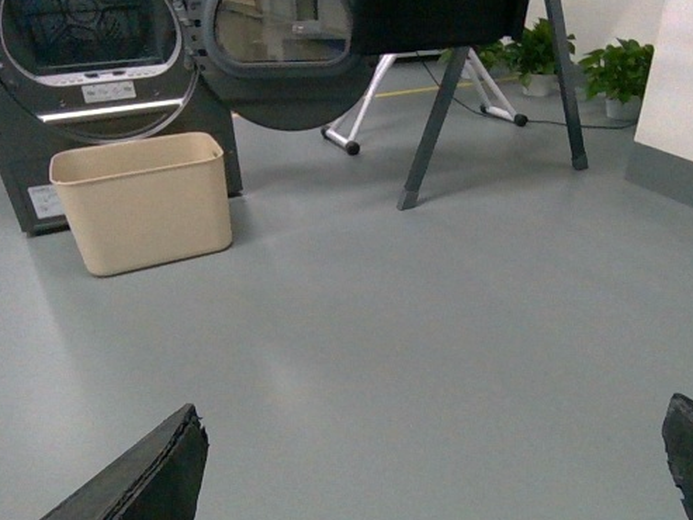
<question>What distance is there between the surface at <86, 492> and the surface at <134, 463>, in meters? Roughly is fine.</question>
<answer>0.01 meters</answer>
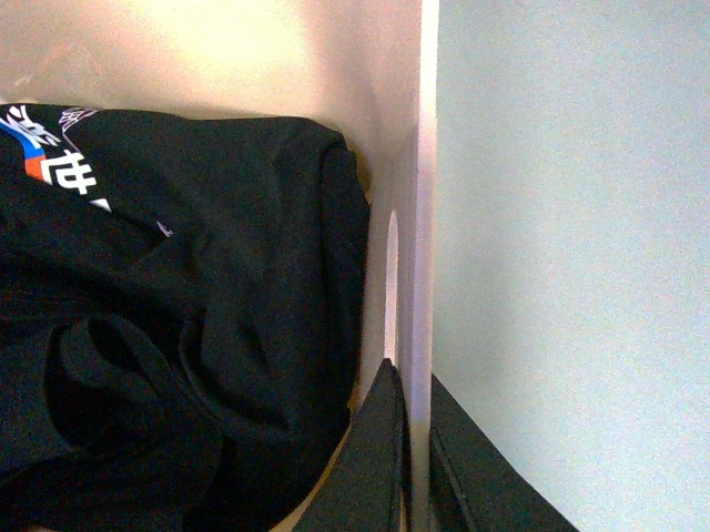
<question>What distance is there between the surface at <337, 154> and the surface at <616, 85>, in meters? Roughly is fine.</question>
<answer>0.29 meters</answer>
